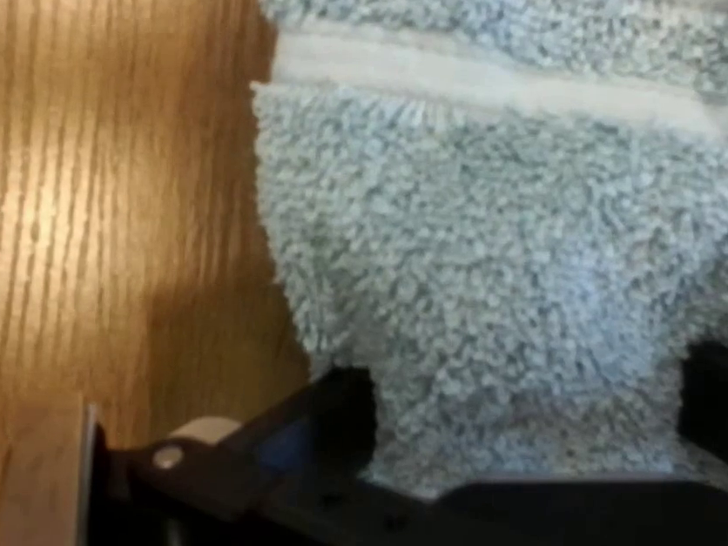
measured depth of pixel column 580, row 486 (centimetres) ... 9.2
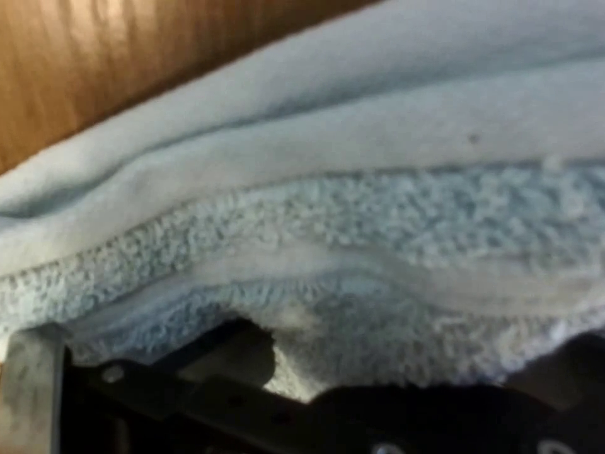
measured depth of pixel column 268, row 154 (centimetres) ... 9.5
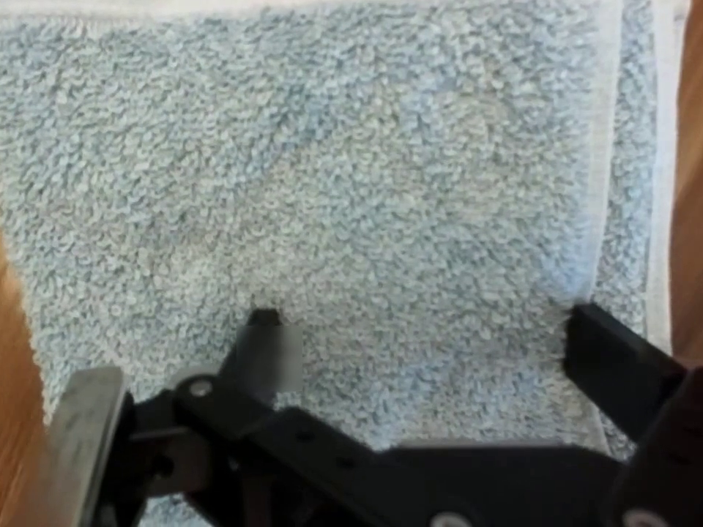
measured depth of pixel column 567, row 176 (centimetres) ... 15.2
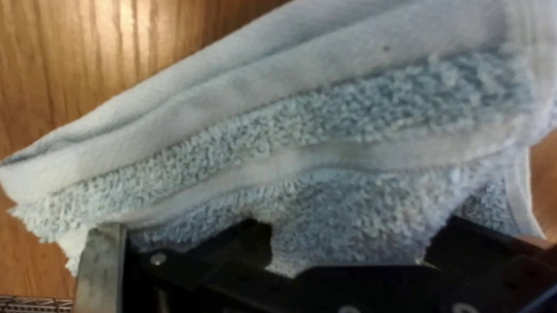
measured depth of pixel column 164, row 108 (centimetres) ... 10.5
